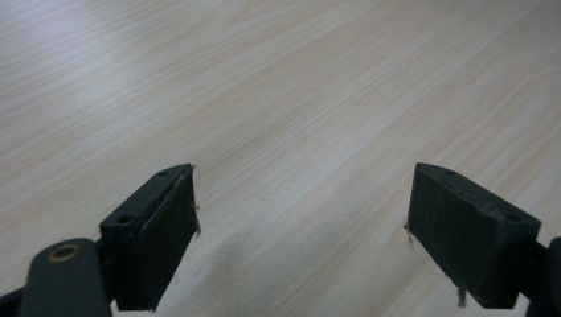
Point (86, 234) or point (249, 36): which one is farther away from the camera? Answer in a sentence.
Answer:
Between point (86, 234) and point (249, 36), the more distant from the lens is point (249, 36).
Point (496, 46) or point (290, 259): which one is farther away from the camera? Answer in a sentence.
Answer:
Between point (496, 46) and point (290, 259), the more distant from the lens is point (496, 46).
Straight-line distance, point (249, 36) to point (86, 234)? Answer in a sentence.
Answer:
distance from point (249, 36) to point (86, 234) is roughly 15.4 centimetres
Distance of point (234, 54) from camera < 12 centimetres? Yes or no?
Answer:
no
